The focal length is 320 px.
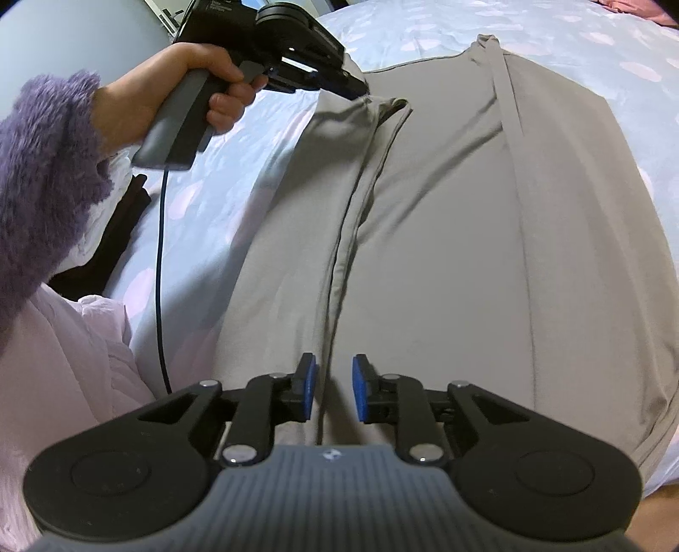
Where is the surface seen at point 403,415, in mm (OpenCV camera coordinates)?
(16, 31, 71)

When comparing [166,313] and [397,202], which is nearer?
[397,202]

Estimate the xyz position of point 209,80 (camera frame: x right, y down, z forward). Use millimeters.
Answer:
(-90, -143, 176)

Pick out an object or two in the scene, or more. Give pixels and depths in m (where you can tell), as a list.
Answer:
- purple sleeve (43, 170)
- folded sleeve (381, 114): 0.280 m
- cable (159, 254)

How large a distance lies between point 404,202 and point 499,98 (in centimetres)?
15.6

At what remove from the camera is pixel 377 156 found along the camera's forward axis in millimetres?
257

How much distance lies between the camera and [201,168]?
44.3 centimetres

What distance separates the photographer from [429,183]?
0.223 metres

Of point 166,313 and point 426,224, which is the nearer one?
point 426,224

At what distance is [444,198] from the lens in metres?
0.211

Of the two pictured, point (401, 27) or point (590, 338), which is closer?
point (590, 338)

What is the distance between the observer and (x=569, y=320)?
13.3 centimetres

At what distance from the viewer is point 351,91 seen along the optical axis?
25.9 cm

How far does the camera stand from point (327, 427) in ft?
0.541

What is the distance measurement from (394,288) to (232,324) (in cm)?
12.0

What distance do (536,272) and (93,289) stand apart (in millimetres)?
546

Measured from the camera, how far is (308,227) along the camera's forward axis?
0.793 feet

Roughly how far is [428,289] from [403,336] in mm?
32
